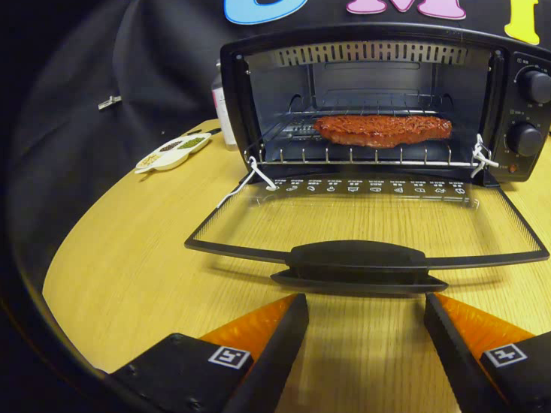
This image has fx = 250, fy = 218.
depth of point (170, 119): 0.834 meters.
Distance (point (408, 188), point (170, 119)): 0.897 meters.
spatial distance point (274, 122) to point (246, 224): 0.154 meters.
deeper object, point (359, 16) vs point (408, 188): Point (359, 16).
